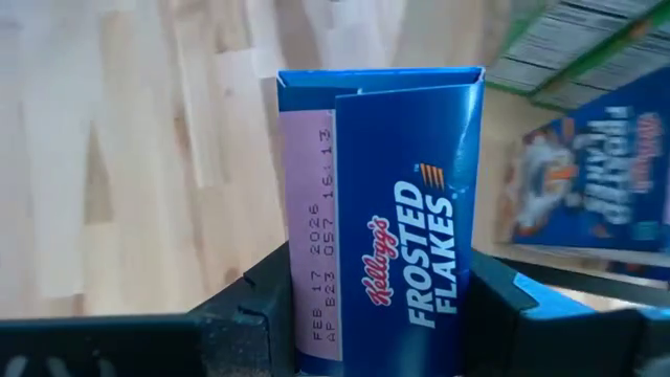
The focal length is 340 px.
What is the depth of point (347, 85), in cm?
6.4
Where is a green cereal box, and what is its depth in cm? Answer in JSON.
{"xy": [559, 29], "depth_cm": 17.7}
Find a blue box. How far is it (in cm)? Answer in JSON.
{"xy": [403, 113], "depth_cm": 6.1}
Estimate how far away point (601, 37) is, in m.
0.176
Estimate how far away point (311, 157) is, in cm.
6.7
